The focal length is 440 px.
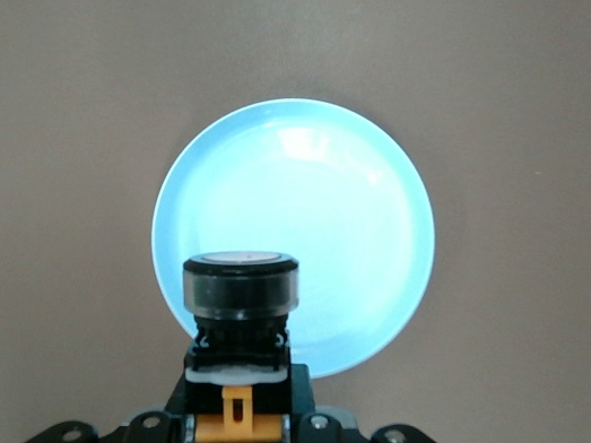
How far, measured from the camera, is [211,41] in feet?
0.975

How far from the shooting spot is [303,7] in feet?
0.975

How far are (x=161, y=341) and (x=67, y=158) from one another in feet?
0.478

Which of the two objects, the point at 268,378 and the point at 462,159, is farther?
the point at 462,159

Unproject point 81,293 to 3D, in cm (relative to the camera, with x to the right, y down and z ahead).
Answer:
(-15.4, 5.2, 30.6)

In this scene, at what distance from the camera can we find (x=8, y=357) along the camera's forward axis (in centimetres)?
30.8

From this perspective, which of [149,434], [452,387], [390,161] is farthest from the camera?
[452,387]

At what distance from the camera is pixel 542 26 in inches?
11.91

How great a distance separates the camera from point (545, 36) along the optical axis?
0.303 meters

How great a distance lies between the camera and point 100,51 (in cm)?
29.5

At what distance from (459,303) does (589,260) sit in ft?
0.311

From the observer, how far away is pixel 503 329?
1.039 feet

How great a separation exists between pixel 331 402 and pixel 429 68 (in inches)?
9.64

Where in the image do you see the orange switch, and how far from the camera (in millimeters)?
[237, 427], 117 millimeters

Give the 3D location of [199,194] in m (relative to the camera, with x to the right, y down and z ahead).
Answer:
(-0.066, -0.018, 0.298)

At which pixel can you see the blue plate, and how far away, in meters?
(315, 211), 0.303 meters

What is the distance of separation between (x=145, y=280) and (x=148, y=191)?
64 mm

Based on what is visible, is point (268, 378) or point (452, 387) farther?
point (452, 387)

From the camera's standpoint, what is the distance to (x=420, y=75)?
30.3 centimetres
